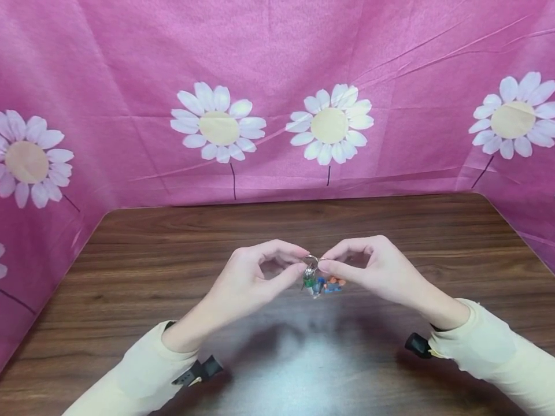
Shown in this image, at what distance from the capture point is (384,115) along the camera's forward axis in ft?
1.734

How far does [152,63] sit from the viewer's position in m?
0.458

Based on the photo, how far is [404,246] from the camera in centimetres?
57.5

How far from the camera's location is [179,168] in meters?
0.629

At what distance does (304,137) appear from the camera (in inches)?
22.84

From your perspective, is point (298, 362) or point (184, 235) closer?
point (298, 362)

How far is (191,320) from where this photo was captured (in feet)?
0.986

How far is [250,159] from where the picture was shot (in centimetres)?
61.8

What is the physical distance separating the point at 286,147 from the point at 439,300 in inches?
17.42

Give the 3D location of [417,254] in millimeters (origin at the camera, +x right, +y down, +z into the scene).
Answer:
(306, 112, 559)

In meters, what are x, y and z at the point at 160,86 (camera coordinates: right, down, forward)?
(-0.203, -0.236, 0.485)

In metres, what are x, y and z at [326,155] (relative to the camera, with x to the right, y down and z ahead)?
(0.111, -0.131, 0.599)

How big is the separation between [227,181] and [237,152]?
0.100 m

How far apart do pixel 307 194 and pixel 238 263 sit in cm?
40.1

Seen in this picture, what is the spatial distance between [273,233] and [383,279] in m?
0.355

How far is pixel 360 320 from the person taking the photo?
464 millimetres

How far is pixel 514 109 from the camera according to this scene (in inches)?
19.74

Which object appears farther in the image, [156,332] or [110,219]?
[110,219]

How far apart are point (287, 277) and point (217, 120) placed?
0.373 metres

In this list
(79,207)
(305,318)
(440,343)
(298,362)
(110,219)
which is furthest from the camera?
(110,219)

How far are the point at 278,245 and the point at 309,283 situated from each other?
99 millimetres

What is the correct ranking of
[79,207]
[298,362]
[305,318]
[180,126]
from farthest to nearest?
[79,207]
[180,126]
[305,318]
[298,362]

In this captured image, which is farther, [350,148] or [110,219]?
[110,219]
